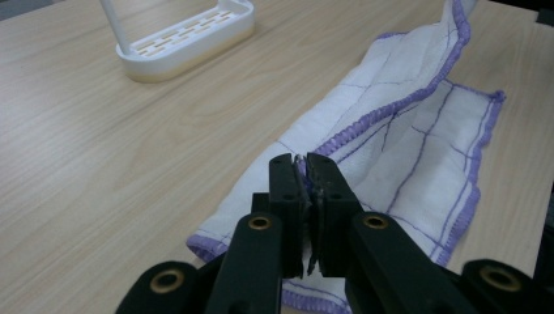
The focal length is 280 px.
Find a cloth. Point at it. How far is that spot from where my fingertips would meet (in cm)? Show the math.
Where the fingertips would meet: at (301, 176), depth ≈ 11.4 cm
Cloth: at (410, 138), depth ≈ 22.2 cm
Ahead = object depth - fingertip depth = 22.2 - 11.4 = 10.8 cm
Right of the fingertips ≈ 9.5 cm
Down from the fingertips ≈ -2.3 cm
Total distance = √(ahead² + right² + down²) = √(10.8² + 9.5² + (-2.3)²) = 14.6 cm
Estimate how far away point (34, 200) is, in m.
0.19
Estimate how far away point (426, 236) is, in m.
0.17
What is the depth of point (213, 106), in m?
0.26
